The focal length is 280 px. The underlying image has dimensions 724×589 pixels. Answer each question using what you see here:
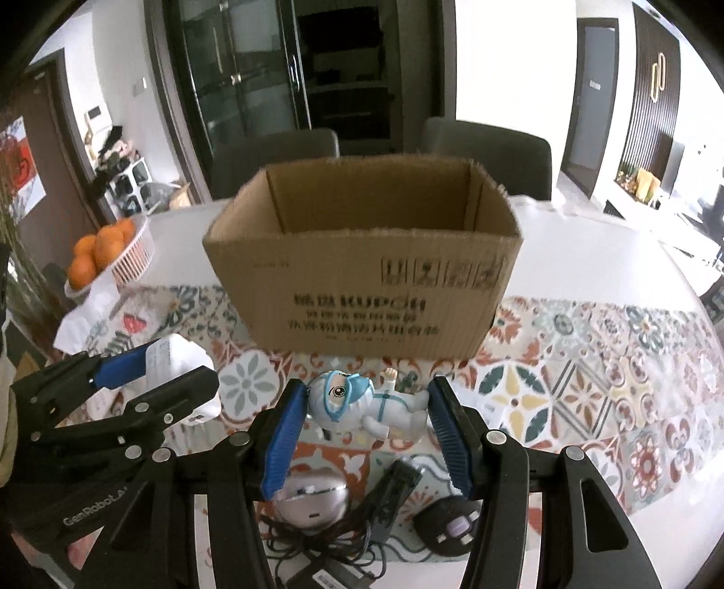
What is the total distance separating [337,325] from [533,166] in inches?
27.37

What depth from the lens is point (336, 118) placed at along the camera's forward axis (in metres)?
2.711

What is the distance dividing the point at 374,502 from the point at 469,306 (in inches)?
6.53

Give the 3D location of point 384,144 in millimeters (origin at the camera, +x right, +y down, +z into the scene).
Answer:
(233, -1640, 2742)

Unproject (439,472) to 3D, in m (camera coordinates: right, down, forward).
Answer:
(0.066, 0.150, 0.197)

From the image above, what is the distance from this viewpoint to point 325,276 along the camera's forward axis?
0.195 metres

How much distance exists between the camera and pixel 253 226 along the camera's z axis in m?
0.270

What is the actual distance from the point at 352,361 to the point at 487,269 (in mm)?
166

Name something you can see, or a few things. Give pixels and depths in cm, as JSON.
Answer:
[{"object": "cardboard box", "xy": [362, 273], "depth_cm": 18.8}, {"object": "patterned tablecloth", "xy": [589, 372], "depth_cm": 23.4}]

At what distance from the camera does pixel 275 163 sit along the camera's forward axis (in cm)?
59.8

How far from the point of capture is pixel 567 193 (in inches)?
84.38

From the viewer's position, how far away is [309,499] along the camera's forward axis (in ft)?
0.546

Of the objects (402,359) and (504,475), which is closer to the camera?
(504,475)

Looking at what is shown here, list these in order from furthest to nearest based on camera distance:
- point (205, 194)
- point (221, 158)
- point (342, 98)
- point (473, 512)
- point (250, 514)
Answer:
point (342, 98) > point (205, 194) > point (221, 158) > point (473, 512) > point (250, 514)

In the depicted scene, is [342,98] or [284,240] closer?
[284,240]

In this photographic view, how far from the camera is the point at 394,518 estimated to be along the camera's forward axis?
0.147m

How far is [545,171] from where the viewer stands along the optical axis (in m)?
0.579

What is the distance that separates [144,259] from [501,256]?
0.603 m
